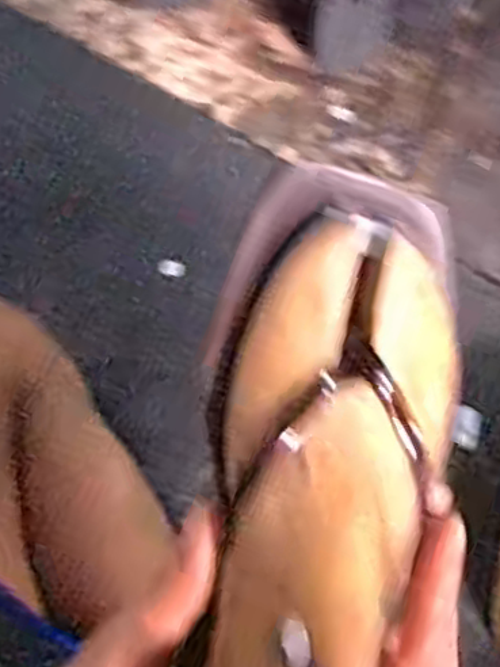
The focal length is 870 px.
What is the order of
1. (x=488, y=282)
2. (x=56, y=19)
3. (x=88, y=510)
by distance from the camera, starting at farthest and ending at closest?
(x=56, y=19)
(x=488, y=282)
(x=88, y=510)

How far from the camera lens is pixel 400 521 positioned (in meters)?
0.30

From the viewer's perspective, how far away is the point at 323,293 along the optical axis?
29.7 centimetres

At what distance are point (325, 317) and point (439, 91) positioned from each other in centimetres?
40.6

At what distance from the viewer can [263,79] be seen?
0.69 metres

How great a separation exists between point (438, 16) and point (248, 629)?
0.49 metres

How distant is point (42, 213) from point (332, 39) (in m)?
0.25

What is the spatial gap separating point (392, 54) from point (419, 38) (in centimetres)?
2.4

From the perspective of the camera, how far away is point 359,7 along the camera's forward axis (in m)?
0.62

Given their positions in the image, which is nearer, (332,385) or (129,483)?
(332,385)

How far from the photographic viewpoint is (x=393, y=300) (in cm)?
30.0

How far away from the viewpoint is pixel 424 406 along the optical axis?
0.31m

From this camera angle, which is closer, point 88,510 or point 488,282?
point 88,510

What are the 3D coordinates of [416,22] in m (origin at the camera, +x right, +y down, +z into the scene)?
(0.126, -0.235, 0.628)

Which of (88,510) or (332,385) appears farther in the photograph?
(88,510)

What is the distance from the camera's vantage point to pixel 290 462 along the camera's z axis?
29.1cm

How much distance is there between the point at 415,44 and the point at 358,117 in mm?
71

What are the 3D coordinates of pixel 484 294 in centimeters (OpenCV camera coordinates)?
(16.7, -2.7, 60.8)

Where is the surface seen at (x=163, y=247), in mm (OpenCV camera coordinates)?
(-65, -65, 655)

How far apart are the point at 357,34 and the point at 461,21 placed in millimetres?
82

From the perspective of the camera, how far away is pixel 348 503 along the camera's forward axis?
28.9 cm

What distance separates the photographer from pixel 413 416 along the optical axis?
1.008 ft

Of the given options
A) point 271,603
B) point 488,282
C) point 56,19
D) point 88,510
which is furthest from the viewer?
point 56,19
